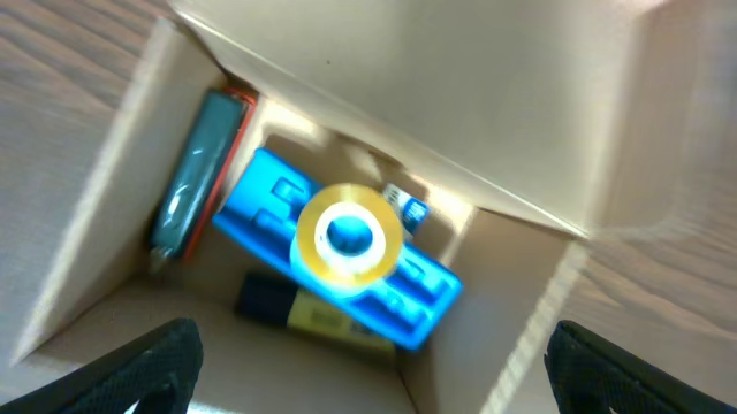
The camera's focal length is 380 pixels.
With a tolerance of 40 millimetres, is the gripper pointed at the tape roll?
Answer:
Yes.
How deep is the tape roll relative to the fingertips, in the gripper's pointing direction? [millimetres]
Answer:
101 millimetres.
